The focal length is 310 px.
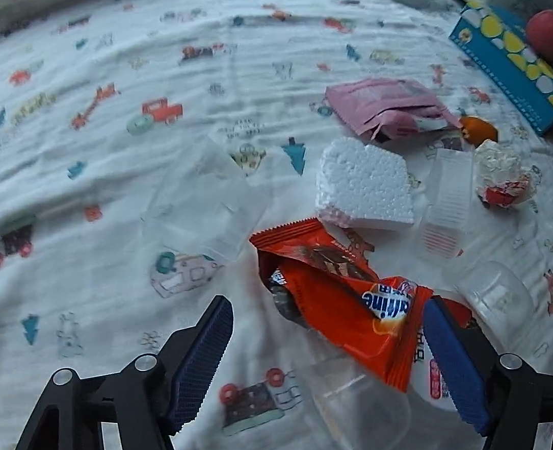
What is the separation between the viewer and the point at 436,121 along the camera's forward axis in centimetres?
25.1

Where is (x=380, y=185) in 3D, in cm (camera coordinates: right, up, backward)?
(6.8, 2.6, -19.6)

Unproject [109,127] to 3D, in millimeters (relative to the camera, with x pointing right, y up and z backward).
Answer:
(-132, 73, -211)

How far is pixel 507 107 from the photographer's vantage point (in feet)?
1.068

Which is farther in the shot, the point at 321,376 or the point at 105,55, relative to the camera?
the point at 105,55

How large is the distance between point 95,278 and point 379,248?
0.185 m

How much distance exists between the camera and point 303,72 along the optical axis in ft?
0.885

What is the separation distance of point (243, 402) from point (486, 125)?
1.081ft

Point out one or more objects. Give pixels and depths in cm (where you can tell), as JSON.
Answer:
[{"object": "orange snack wrapper", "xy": [346, 295], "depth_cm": 13.5}, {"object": "ridged clear tub", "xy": [449, 199]}, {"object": "crumpled red-white wrapper", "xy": [502, 172], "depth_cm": 20.3}, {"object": "clear plastic cup", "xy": [357, 408]}, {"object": "pink wrapper", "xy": [387, 104], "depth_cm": 23.4}, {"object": "white foam block", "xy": [365, 189], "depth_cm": 19.2}]

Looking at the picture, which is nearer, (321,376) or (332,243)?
(321,376)

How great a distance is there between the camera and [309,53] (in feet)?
0.938

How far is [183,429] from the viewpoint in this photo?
5.40 inches

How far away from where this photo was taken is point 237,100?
24.1 centimetres

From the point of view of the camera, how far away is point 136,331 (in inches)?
6.23

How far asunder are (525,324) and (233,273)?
0.237 m

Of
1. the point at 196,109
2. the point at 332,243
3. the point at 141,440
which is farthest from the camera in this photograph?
the point at 196,109

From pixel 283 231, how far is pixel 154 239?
0.260 feet

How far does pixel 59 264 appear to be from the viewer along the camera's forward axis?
16.4cm
